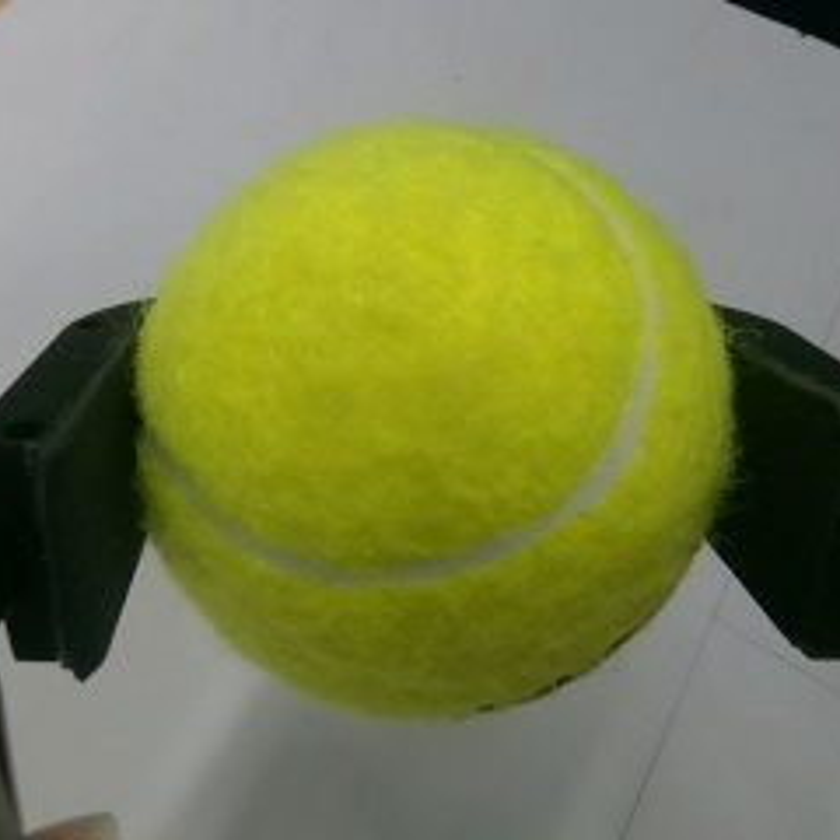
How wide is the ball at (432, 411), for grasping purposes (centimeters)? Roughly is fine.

approx. 7 centimeters

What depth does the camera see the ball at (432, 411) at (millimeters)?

approx. 74 millimeters

